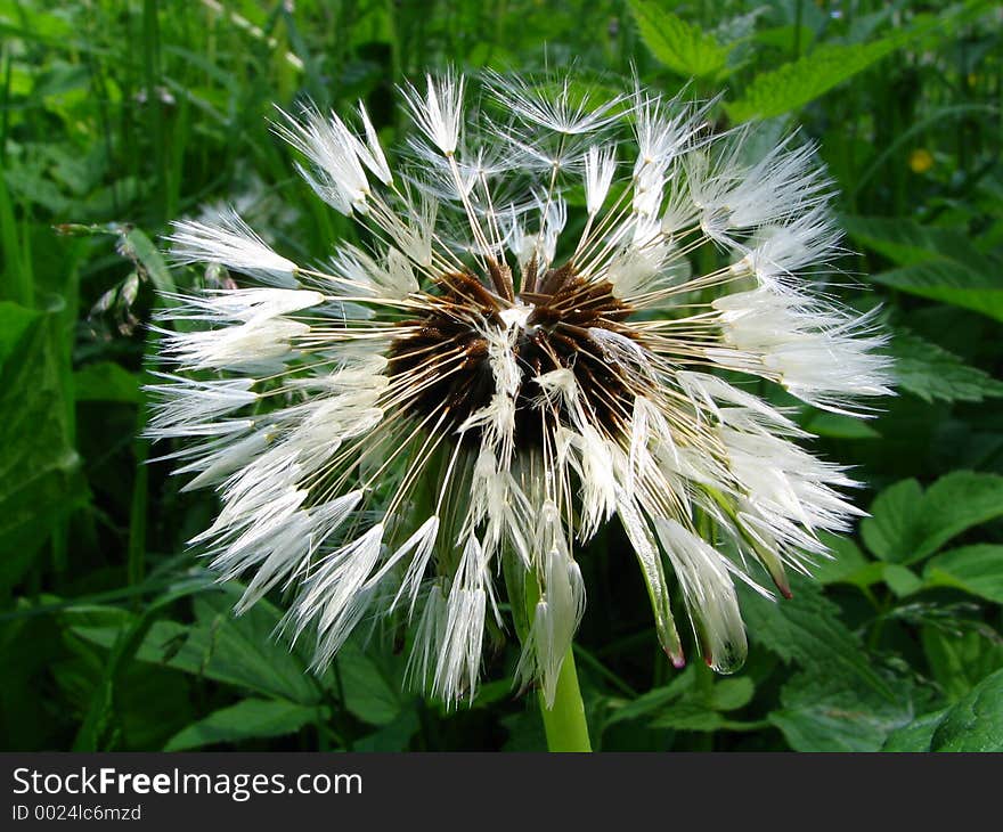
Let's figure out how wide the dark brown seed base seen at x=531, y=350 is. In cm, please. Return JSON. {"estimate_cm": 1.5}
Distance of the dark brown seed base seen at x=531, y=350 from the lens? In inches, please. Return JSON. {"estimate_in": 4.0}
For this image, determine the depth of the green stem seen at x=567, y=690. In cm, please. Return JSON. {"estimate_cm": 10.0}
